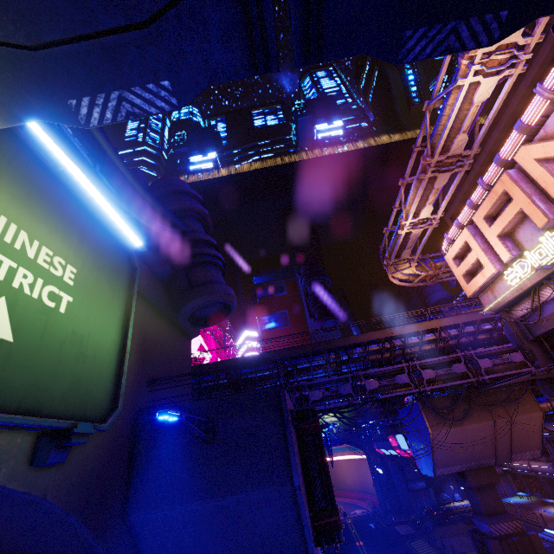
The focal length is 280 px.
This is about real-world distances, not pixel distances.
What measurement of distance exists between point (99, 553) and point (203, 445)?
3.22m

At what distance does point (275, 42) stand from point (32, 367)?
681 centimetres

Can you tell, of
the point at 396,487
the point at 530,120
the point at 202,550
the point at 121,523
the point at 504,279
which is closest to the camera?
the point at 121,523

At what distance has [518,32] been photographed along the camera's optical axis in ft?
35.4

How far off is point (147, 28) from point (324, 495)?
1271 cm

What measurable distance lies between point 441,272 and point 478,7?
27.4 metres

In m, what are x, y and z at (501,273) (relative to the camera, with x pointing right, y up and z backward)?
(12.77, 0.17, -15.74)

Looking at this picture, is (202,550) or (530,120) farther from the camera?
(530,120)

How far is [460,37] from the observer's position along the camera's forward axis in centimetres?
356

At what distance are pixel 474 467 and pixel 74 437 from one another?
33.2 m

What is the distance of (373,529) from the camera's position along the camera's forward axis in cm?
4112

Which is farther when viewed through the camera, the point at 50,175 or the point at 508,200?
the point at 508,200

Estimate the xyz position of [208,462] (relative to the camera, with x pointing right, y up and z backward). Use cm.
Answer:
(-207, -558, -832)

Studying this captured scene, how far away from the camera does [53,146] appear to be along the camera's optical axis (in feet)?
20.6

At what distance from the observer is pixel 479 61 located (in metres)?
11.4

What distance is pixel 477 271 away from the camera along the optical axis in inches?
700

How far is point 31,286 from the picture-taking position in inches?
221

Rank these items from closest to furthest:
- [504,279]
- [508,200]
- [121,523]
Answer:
[121,523]
[508,200]
[504,279]

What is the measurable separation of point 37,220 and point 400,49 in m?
7.48

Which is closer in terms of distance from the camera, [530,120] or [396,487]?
[530,120]

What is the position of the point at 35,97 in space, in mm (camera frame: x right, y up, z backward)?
(-2963, 2207, -3404)

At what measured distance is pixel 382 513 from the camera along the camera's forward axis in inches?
1797

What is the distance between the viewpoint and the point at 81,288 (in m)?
7.01
